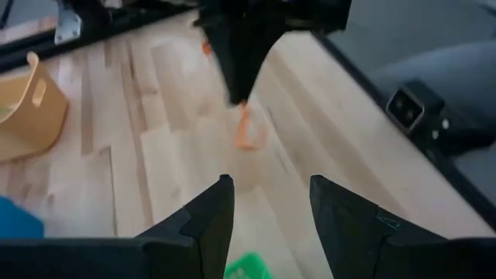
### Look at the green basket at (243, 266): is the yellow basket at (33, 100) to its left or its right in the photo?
left

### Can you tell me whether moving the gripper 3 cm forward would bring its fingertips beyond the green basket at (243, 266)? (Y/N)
N

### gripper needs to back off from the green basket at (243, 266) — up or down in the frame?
up

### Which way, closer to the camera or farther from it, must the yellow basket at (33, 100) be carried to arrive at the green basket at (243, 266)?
closer

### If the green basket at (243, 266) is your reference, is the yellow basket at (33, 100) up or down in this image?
up

